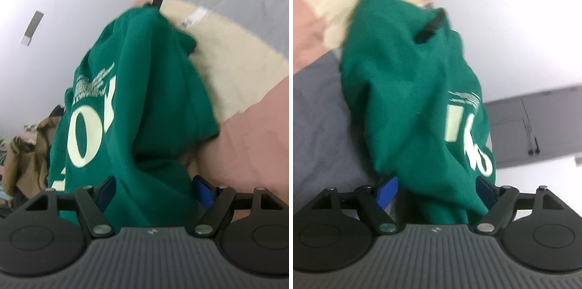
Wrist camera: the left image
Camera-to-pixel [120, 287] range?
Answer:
3.3 centimetres
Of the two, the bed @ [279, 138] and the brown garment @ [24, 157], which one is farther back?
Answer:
the brown garment
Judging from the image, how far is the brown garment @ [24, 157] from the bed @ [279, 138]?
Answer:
78.3 centimetres
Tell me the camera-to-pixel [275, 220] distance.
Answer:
5.1 centimetres
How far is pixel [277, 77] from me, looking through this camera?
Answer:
13.5 centimetres
